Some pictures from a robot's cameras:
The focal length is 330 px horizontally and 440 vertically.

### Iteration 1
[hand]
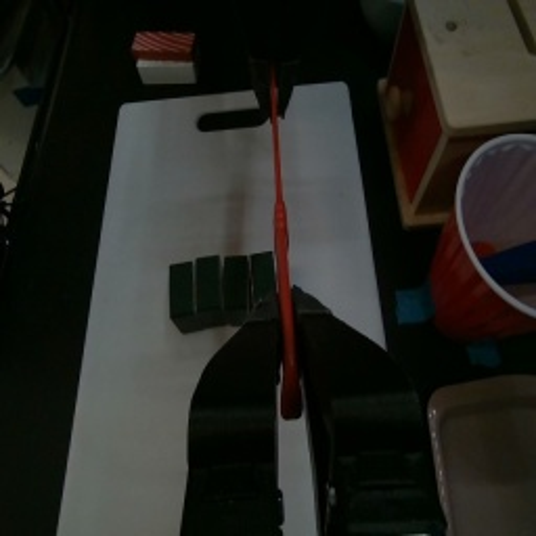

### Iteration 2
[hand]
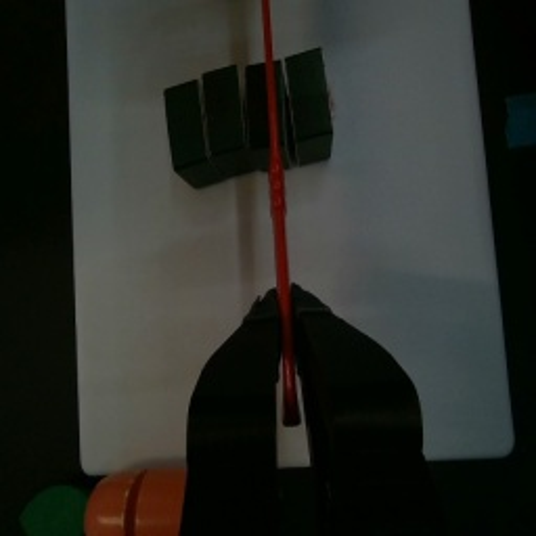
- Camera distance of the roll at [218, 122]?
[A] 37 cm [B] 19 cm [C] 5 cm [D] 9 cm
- B
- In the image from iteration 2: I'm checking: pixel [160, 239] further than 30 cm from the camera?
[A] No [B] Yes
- A
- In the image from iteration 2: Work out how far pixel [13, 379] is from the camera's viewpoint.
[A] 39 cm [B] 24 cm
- B
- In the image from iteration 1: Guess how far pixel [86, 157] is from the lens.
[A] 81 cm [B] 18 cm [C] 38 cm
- C
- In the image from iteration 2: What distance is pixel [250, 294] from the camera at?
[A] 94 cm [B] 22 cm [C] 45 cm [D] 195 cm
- B
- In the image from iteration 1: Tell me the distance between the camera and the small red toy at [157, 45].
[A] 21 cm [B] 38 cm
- B
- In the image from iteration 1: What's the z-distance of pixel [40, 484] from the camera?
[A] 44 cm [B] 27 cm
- B
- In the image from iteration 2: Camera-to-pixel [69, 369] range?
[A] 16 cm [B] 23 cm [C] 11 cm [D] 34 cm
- B
